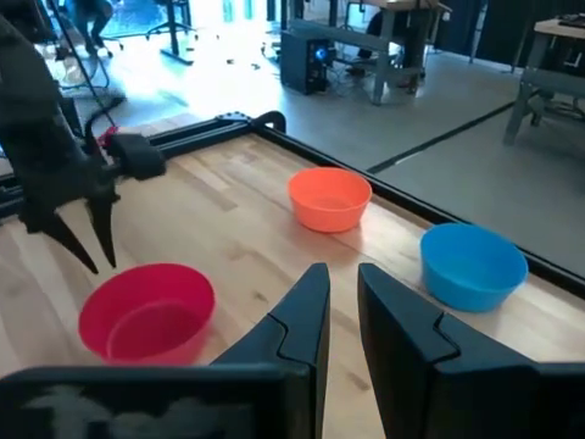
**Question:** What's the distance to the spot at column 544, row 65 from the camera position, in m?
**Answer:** about 2.740 m

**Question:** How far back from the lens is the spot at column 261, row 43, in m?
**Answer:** about 4.954 m

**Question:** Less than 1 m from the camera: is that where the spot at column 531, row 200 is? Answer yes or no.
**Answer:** no

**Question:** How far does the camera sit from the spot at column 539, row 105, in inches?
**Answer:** about 111.3 in

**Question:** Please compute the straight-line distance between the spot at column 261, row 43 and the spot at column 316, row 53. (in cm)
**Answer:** about 164.8 cm

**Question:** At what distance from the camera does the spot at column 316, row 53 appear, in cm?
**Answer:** about 358.2 cm

